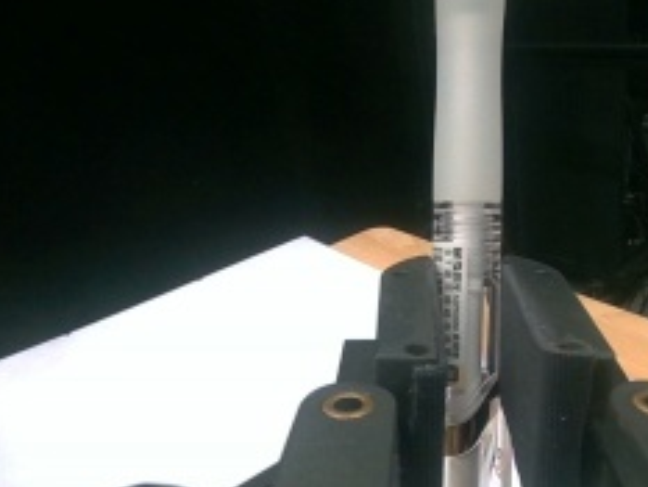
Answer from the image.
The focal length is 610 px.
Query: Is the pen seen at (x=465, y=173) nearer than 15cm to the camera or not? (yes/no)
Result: yes
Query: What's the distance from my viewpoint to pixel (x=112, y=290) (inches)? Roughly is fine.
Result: Roughly 43in from the viewpoint.
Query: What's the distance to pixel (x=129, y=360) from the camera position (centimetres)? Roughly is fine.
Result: Roughly 50cm from the viewpoint.
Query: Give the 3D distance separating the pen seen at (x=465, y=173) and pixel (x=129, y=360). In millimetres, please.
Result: Best guess: 460mm.
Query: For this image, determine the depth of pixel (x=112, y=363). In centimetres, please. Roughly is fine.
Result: It's roughly 50cm from the lens.
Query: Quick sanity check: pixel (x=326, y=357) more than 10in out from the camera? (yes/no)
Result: yes
